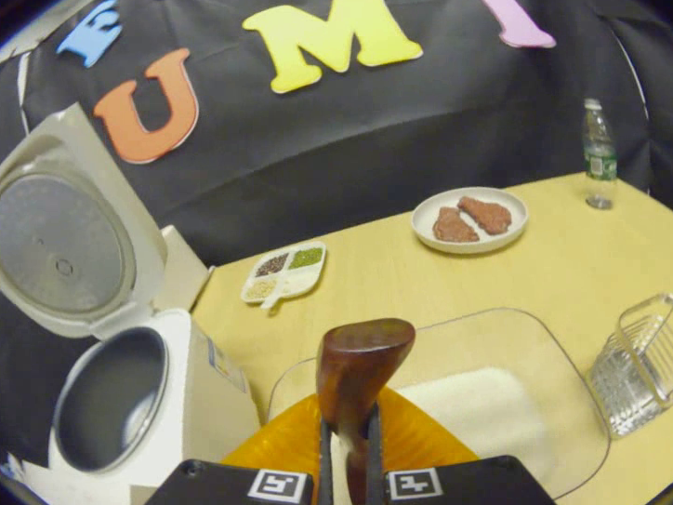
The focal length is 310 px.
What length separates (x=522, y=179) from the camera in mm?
632

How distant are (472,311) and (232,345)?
1.152 feet

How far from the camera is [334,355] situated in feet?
0.280

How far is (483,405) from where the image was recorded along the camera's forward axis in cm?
21.5

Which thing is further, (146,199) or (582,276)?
(146,199)

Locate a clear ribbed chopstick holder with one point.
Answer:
[650,365]

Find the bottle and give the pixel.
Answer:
(598, 155)

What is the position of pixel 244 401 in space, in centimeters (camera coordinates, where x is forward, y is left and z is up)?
(26.2, 9.7, -17.3)

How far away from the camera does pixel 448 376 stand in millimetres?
261

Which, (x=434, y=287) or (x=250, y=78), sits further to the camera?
(x=250, y=78)

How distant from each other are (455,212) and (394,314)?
27.5cm

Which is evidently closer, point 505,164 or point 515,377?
point 515,377

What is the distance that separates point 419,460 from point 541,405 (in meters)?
0.210

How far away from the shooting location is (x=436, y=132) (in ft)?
1.941

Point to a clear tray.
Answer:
(537, 369)

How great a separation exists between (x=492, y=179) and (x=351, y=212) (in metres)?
0.361

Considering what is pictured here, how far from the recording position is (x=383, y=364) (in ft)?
0.273

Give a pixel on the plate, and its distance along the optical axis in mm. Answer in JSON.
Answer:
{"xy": [470, 220], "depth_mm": 495}

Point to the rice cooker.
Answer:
[148,406]

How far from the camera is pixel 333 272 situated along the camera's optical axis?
0.512m

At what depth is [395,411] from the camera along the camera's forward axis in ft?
0.352

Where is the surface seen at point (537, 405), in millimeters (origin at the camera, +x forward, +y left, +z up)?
(187, -182, -152)

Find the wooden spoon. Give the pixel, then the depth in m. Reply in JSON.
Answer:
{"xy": [357, 378], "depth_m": 0.086}
